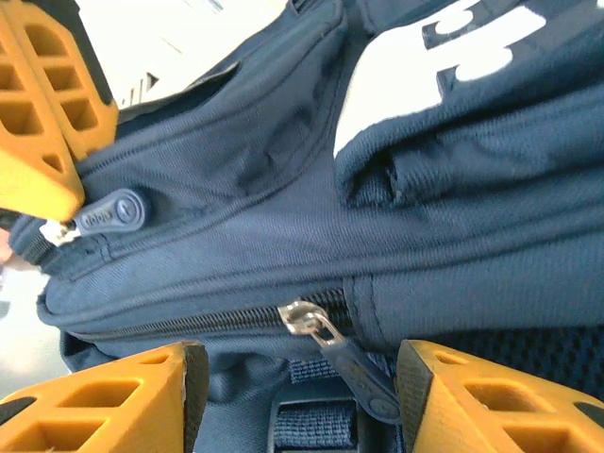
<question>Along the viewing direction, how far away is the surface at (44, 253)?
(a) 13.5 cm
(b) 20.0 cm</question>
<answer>a</answer>
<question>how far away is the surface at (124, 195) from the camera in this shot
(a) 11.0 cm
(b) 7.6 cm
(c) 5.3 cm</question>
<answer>a</answer>
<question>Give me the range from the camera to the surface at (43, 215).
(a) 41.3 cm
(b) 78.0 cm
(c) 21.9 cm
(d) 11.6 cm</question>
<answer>d</answer>
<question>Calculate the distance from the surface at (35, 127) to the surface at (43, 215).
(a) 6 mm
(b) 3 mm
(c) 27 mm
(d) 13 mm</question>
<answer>c</answer>
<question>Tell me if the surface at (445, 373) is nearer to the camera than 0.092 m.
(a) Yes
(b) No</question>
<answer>a</answer>
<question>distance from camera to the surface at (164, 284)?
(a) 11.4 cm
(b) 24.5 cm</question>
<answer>a</answer>
